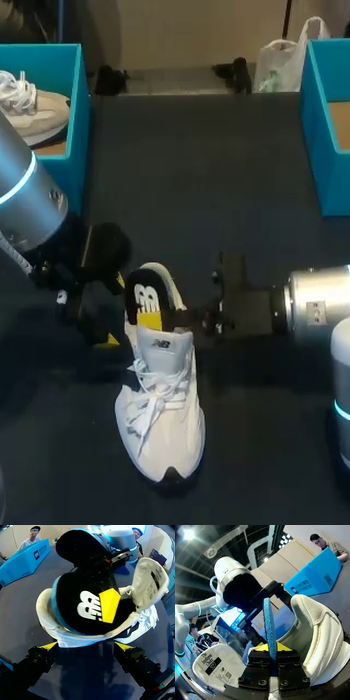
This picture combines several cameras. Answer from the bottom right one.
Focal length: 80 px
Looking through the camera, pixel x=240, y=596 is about 0.130 metres away.
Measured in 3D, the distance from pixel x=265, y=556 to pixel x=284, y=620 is 5.478 metres.
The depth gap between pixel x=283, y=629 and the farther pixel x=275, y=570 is 1.713 metres.
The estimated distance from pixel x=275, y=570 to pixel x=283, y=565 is 0.338 metres.
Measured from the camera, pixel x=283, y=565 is 1.994 metres away.
